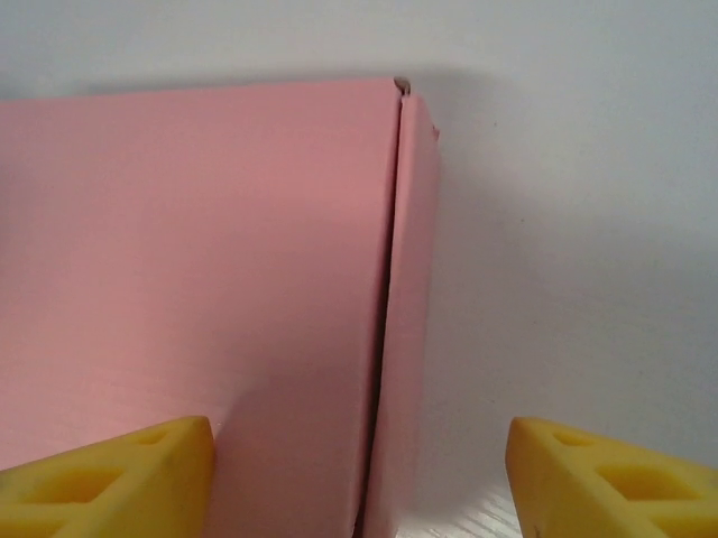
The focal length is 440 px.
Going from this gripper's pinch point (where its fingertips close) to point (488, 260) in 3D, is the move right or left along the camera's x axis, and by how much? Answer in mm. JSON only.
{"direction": "right", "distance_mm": 36}

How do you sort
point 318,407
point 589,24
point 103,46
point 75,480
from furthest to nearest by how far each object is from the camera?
point 103,46
point 589,24
point 318,407
point 75,480

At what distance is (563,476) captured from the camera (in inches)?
2.82

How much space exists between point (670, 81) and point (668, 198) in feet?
0.104

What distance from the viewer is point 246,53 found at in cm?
15.8

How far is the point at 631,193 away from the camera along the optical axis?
11.6 centimetres

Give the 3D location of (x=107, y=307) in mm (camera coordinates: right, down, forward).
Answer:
(-65, 10, 111)

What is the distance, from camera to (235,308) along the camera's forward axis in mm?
100

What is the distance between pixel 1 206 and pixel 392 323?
0.123 m

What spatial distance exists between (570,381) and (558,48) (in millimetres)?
94

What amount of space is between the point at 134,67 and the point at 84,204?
0.085m

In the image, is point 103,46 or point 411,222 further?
point 103,46

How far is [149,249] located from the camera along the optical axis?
0.363 feet

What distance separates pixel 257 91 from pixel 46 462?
0.089m

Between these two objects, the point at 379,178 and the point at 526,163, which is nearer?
the point at 379,178

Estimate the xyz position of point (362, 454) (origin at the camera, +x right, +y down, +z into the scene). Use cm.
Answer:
(0.0, 3.8, 8.9)

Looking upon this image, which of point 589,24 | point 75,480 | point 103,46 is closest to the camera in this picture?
point 75,480

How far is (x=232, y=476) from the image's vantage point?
93mm

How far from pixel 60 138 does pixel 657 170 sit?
168 mm

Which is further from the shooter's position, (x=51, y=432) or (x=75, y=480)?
(x=51, y=432)

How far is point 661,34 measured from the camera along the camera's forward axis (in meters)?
0.116

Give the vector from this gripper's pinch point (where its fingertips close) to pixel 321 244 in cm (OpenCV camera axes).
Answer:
(-1.0, -4.1, 0.2)

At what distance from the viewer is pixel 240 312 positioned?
0.327 ft

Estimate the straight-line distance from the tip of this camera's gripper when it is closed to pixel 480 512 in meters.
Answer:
0.053

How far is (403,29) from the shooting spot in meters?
0.140

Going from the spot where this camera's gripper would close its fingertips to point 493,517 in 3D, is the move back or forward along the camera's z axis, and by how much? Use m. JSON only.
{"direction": "forward", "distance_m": 0.026}

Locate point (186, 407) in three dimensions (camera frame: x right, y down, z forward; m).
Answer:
(-0.040, 0.032, 0.099)
